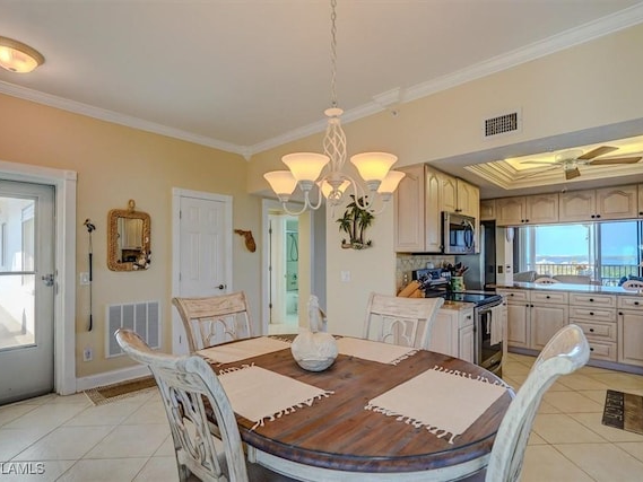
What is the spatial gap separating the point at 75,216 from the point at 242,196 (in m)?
1.93

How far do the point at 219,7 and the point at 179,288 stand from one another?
2.96 metres

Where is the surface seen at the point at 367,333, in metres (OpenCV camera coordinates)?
(0.31, 0.61, 2.32)

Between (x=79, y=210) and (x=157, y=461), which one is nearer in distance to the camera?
(x=157, y=461)

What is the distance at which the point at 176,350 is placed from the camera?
4034 mm

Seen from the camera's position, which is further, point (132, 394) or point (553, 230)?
point (553, 230)

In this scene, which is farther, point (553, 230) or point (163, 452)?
point (553, 230)

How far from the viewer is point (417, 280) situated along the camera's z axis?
11.8 ft

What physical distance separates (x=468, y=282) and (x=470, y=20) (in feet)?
11.1

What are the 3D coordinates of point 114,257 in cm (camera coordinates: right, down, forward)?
(-211, 17, 364)

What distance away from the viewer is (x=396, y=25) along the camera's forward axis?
2220 millimetres

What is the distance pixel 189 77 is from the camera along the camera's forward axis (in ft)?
9.47

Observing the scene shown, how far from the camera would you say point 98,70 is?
2.79 meters

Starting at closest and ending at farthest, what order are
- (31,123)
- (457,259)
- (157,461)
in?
(157,461) < (31,123) < (457,259)

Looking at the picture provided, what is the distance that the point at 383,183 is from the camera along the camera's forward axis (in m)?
2.05

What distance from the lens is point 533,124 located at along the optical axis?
2.47 meters

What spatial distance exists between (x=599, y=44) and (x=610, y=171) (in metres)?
2.21

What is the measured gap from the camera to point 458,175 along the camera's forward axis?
12.0 ft

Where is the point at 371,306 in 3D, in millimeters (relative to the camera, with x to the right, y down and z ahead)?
(337, 443, 2377)

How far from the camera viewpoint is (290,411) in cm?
119

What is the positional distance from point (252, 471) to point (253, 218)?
3843 mm

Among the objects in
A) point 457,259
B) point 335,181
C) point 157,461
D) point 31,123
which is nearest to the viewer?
point 335,181

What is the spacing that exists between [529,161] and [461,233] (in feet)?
3.94
